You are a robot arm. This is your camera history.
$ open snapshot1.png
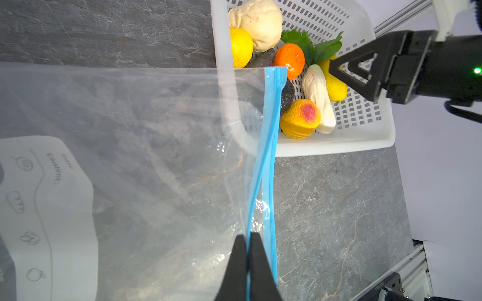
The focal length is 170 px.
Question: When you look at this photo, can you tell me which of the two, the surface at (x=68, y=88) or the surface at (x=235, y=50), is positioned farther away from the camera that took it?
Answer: the surface at (x=235, y=50)

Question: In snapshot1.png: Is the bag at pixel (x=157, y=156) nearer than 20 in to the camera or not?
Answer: yes

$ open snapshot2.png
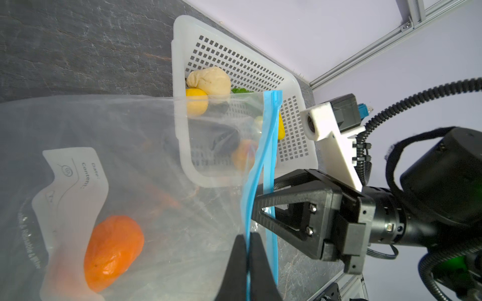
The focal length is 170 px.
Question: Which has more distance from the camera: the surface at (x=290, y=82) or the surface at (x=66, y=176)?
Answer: the surface at (x=290, y=82)

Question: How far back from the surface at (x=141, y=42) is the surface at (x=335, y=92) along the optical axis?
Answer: 18 in

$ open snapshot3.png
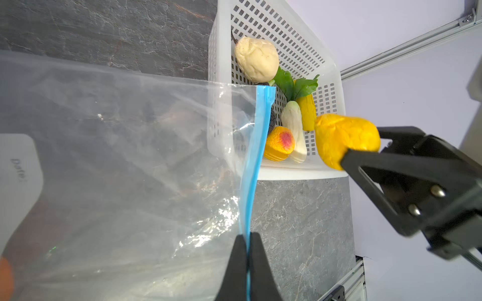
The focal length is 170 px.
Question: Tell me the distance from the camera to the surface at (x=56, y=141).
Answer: 6 in

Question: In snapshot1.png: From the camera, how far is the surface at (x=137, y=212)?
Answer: 8 in

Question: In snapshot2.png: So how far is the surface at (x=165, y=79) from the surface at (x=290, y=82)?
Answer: 13 in

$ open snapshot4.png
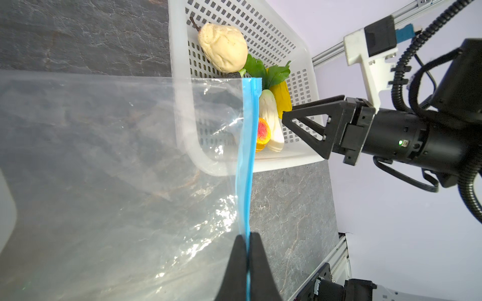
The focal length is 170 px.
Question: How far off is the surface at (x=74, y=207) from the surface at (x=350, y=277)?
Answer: 34 in

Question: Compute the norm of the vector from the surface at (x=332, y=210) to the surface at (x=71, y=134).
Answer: 29 in

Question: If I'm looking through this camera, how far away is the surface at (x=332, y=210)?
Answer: 25 in

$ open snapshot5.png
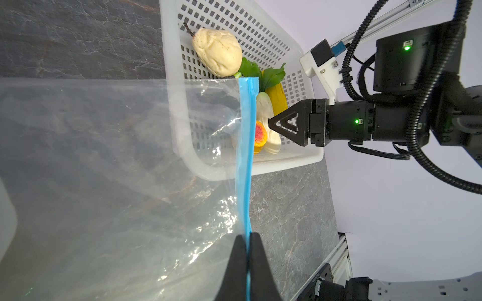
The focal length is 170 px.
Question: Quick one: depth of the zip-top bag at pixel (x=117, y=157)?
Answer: 8 in

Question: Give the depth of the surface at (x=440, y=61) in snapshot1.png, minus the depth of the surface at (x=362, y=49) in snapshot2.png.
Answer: -21 in

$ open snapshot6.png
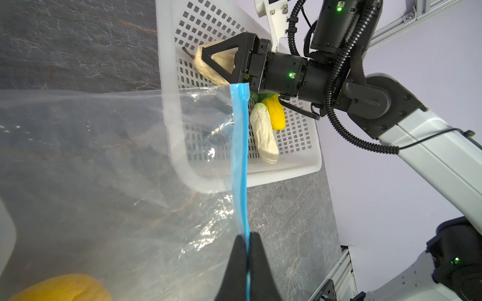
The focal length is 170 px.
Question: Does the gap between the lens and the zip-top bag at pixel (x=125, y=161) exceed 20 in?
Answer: no

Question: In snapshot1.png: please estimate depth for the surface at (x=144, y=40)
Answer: 9 in

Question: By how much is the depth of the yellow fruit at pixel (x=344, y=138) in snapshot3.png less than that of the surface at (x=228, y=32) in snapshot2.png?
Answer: 15 in

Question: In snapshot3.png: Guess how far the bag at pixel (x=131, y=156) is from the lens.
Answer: 8 in

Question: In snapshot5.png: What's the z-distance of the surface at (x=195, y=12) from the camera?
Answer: 11 in

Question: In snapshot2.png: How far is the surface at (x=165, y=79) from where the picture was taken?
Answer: 13 in

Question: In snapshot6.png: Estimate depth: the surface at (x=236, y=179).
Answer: 4 in

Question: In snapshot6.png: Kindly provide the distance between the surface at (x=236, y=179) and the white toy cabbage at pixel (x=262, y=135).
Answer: 10 in

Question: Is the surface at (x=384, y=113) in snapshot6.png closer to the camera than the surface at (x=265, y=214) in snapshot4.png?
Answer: yes

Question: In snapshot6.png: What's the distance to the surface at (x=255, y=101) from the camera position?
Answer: 16 in

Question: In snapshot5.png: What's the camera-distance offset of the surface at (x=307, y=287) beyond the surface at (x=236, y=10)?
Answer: 6 in

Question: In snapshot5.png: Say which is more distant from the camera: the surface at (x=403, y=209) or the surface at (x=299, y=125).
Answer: the surface at (x=403, y=209)

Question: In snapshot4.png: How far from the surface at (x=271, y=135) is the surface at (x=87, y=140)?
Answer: 11 in

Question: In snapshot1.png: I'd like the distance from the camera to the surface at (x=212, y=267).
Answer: 9 in

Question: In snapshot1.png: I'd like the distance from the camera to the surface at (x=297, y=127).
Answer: 11 in

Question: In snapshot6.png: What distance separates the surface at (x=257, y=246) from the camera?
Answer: 3 in

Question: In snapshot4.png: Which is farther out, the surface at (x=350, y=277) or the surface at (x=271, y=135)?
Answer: the surface at (x=350, y=277)

